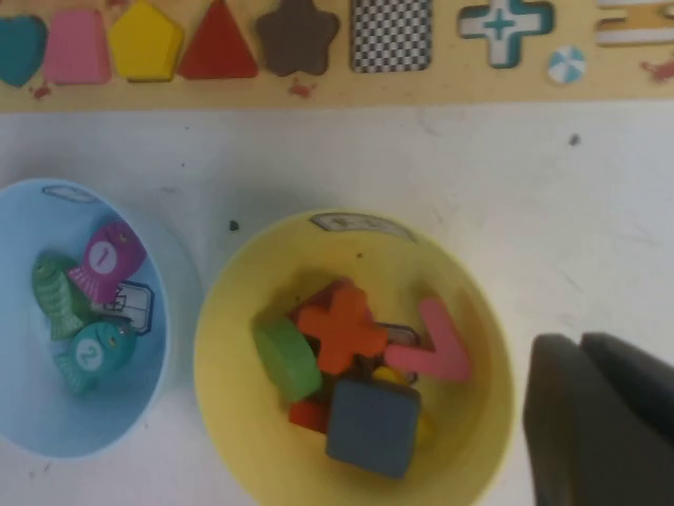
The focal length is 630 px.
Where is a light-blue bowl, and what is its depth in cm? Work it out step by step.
Pixel: (55, 215)
Edges: (101, 198), (101, 450)
Span in pixels = 450 - 198 = 252 px
Actual span: about 11.6 cm
Depth = focal length * actual span / span in pixels = 630 * 11.6 / 252 = 29.0 cm
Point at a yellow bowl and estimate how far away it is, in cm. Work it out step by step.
Pixel: (277, 459)
Edges: (195, 358), (508, 358)
Span in pixels = 508 - 195 = 313 px
Actual span: about 11.9 cm
Depth = focal length * actual span / span in pixels = 630 * 11.9 / 313 = 24.0 cm
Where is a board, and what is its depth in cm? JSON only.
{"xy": [459, 74], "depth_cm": 26.1}
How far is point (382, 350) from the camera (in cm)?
26.2
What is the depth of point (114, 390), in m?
0.312
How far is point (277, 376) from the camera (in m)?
0.268
